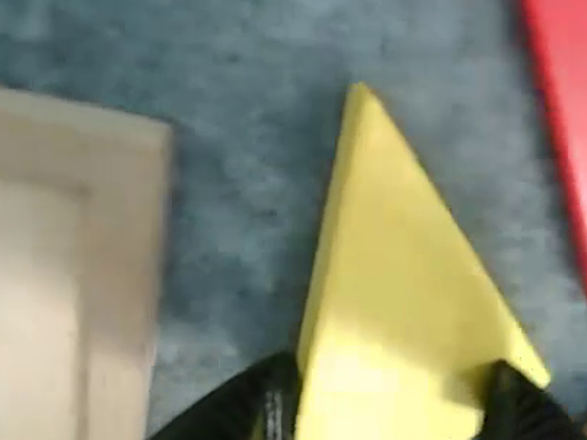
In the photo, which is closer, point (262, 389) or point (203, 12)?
point (203, 12)

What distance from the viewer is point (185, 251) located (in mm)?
106

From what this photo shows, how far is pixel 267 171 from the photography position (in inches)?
3.81

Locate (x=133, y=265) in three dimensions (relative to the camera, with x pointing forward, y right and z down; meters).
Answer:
(0.102, -0.024, 0.007)

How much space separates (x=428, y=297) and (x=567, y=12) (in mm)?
47

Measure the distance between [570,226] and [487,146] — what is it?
20 millimetres

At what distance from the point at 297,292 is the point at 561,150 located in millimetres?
47

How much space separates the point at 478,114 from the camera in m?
0.089

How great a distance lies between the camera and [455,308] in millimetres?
106

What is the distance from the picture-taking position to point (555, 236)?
0.322ft

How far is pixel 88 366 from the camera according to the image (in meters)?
0.114

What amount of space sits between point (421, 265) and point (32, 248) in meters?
0.060

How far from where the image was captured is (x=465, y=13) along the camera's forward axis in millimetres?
82

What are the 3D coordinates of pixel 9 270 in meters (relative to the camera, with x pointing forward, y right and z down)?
(0.108, -0.045, 0.008)

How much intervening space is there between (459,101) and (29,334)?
8.0 cm

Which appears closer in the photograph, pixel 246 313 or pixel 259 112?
pixel 259 112

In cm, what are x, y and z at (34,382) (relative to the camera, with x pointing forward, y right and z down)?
(12.2, -4.6, 2.9)

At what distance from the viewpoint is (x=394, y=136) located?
0.290 ft

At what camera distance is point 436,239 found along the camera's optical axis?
0.099 meters
